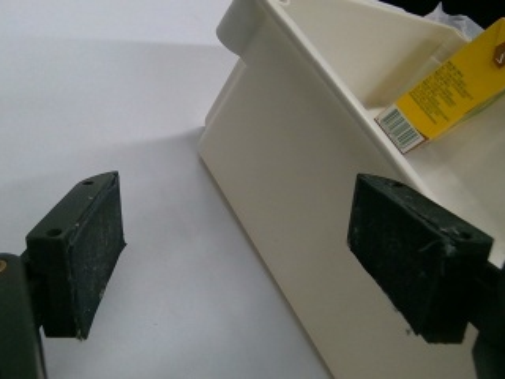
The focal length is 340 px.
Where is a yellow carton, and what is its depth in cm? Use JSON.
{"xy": [491, 67], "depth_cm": 24.4}
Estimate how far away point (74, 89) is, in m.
0.17
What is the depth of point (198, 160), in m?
0.18
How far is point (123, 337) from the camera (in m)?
0.12
